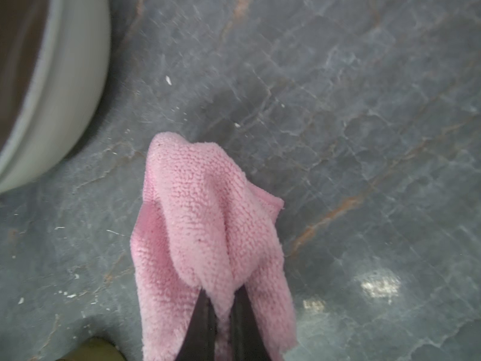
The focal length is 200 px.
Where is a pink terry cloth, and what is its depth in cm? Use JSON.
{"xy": [205, 241], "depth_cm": 7.9}
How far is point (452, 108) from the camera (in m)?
0.12
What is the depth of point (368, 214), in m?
0.13
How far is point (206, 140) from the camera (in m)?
0.18
